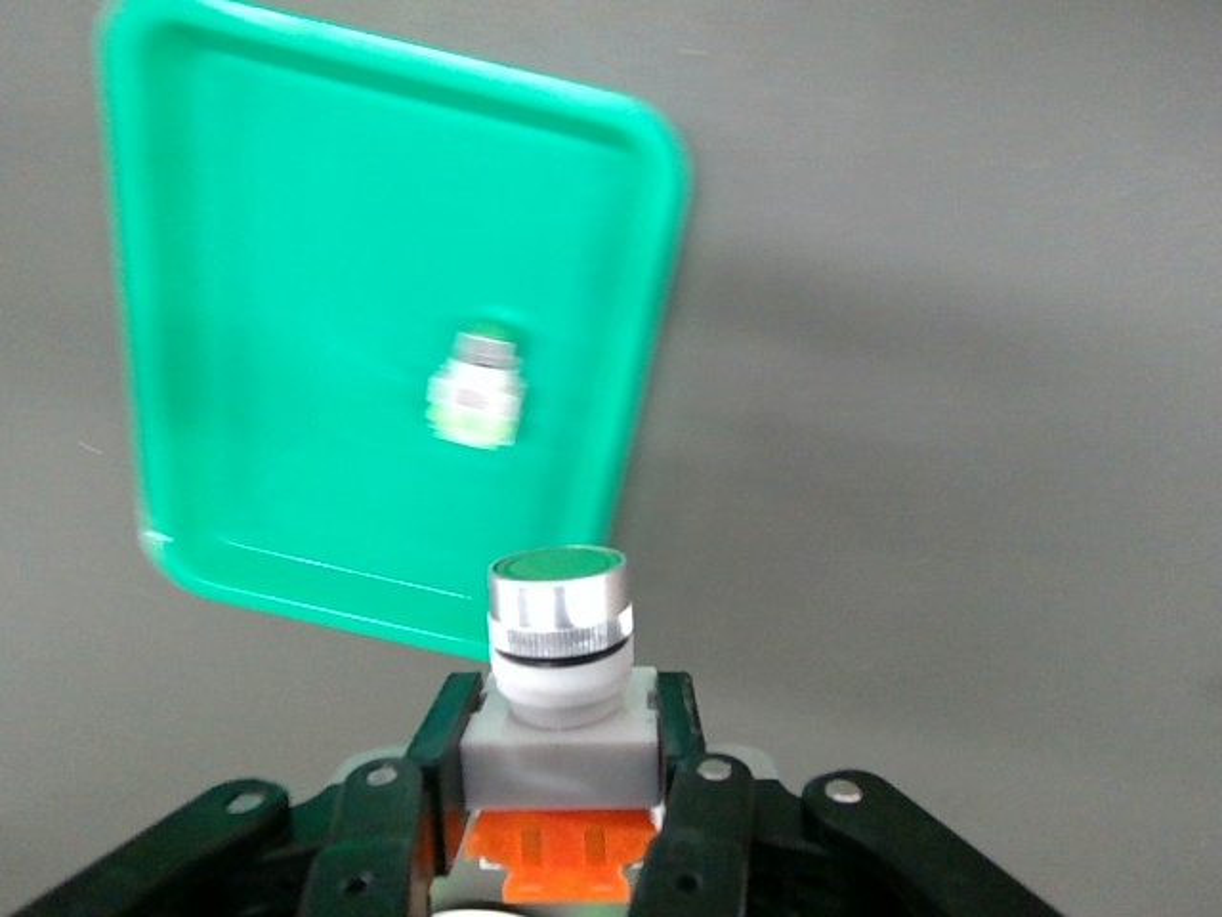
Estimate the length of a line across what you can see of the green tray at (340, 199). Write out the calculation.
True size ≈ 27.2 cm
Edge pixels: (120, 275), (640, 398)
Size in pixels = √((640 − 120)² + (398 − 275)²) = 534 px
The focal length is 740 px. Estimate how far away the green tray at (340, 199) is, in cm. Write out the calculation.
Depth = focal length × true size / size in pixels = 740 × 27.2 / 534 = 37.7 cm
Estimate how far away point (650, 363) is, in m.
0.399
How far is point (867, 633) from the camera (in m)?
0.468
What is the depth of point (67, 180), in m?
0.379
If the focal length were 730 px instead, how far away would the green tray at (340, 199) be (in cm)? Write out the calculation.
Depth = focal length × true size / size in pixels = 730 × 27.2 / 534 = 37.2 cm
